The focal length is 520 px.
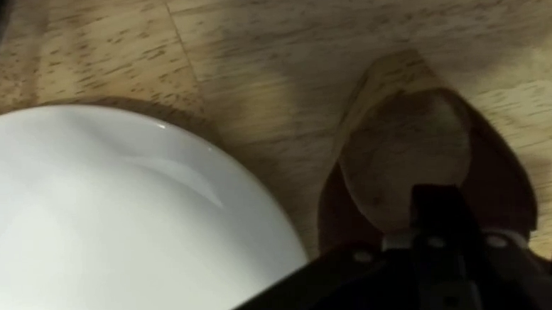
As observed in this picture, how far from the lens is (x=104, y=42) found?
0.21m

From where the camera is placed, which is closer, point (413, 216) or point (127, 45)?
point (413, 216)

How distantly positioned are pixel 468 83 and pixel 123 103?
0.449ft

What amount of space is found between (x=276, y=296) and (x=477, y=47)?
13.1cm

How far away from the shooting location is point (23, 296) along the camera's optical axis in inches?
10.01

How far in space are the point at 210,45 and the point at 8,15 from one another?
75 mm

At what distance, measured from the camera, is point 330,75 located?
0.20m

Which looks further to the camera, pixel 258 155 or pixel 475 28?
pixel 258 155

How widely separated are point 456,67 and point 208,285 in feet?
0.47

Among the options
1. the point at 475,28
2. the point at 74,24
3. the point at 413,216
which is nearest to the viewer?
the point at 413,216

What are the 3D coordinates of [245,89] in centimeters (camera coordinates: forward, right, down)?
(20.8, -1.2, -2.6)

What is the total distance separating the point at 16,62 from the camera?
21.7cm

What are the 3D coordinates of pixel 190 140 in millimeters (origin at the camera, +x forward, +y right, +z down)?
(207, -33, -6)

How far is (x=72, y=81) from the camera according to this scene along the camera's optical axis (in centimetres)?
21.7

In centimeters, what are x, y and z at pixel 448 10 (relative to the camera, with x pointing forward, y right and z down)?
(18.4, 6.3, -5.3)

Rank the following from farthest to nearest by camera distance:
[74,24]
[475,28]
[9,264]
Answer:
[9,264]
[74,24]
[475,28]

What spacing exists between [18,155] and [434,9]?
168 mm

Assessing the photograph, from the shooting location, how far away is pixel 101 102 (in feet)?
0.72

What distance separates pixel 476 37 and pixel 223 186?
115 mm

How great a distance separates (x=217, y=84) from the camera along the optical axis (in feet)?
0.69

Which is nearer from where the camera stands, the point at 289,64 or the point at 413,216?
the point at 413,216

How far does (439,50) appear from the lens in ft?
0.62

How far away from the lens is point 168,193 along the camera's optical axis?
22.4 cm
